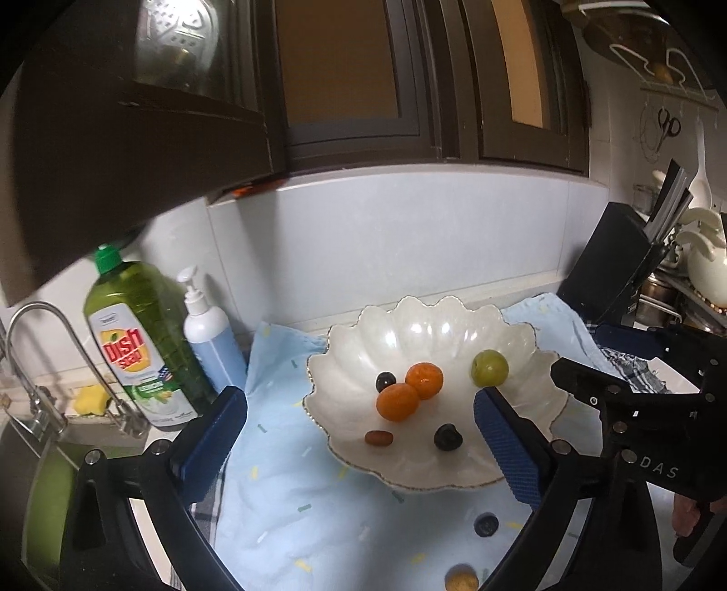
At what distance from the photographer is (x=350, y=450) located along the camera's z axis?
0.756 feet

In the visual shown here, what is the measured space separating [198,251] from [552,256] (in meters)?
0.607

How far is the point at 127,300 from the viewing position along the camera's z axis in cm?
21.1

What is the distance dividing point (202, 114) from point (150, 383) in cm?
28.6

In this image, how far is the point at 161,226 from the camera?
0.912 ft

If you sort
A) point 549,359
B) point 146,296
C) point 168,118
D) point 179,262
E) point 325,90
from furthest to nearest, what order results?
point 325,90, point 179,262, point 549,359, point 146,296, point 168,118

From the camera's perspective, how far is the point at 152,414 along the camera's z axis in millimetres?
271

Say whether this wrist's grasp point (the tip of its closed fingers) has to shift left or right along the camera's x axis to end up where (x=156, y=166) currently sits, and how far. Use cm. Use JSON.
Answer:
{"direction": "left", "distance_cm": 9.9}

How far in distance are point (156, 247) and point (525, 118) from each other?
65.9cm

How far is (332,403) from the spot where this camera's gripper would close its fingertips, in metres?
0.179

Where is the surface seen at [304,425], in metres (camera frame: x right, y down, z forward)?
(-0.067, 0.139, 0.308)

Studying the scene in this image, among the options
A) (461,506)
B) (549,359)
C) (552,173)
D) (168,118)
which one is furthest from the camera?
(552,173)

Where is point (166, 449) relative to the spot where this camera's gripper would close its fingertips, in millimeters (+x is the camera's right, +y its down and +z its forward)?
(-60, 9, -67)

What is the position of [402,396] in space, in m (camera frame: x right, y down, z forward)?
(0.045, 0.092, 0.284)

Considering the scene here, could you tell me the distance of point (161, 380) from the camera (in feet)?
0.847

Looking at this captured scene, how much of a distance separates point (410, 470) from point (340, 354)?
169 mm

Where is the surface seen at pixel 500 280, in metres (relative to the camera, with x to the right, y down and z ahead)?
(0.248, -0.051, 0.450)

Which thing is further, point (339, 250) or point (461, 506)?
point (339, 250)

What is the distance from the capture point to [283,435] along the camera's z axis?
29.6 centimetres

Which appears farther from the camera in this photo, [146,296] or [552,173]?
[552,173]

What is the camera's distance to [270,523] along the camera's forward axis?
0.654 ft

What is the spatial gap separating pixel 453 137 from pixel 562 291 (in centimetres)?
36.1

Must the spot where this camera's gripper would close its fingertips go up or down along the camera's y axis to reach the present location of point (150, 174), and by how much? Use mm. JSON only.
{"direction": "up", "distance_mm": 98}

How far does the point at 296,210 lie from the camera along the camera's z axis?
12.54 inches

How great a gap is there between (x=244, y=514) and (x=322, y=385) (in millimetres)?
170

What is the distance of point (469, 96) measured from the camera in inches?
13.19

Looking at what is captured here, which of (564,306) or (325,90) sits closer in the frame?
(325,90)
